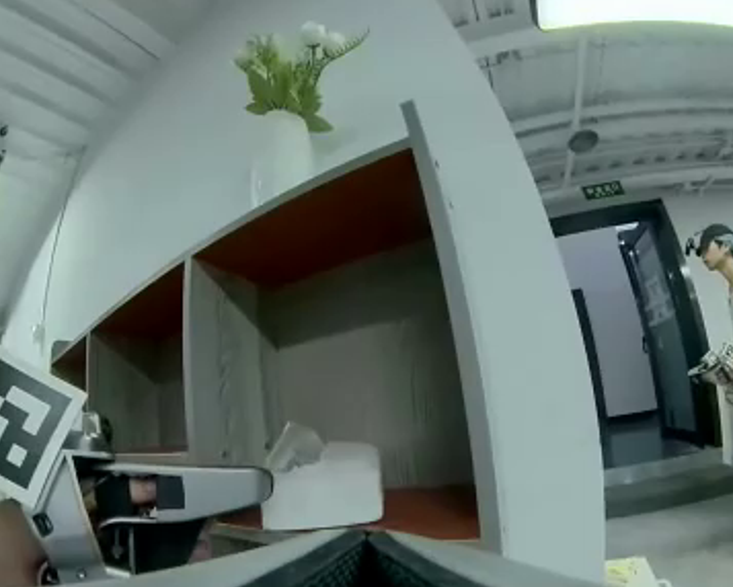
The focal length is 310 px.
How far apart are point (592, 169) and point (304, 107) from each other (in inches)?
119.08

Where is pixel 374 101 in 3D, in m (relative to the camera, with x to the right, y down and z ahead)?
(0.011, -0.288, 0.455)

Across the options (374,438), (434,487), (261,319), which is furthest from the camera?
(261,319)

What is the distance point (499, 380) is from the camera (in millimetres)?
265

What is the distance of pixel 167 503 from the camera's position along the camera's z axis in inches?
5.29

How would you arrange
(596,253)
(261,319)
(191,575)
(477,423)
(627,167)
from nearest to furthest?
(191,575), (477,423), (261,319), (627,167), (596,253)

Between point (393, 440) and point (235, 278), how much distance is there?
0.857ft

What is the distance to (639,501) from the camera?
5.102 ft

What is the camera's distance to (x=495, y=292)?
295mm

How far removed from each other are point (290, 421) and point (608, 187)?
2.867 meters

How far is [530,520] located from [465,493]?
74 mm

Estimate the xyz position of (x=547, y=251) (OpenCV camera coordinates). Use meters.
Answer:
(0.175, -0.048, 0.288)

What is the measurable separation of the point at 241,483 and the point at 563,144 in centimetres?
278.3

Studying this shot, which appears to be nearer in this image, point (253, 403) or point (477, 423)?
point (477, 423)

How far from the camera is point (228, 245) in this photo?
307mm

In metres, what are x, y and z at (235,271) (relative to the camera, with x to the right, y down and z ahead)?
(-0.152, -0.029, 0.357)

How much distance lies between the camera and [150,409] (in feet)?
1.538

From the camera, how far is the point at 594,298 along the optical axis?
297.5cm

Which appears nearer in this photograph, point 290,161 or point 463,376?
point 463,376

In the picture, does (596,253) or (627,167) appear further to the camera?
(596,253)

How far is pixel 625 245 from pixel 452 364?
152.59 inches

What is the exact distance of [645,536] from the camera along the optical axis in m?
1.137

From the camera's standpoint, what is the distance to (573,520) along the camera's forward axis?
0.194 meters
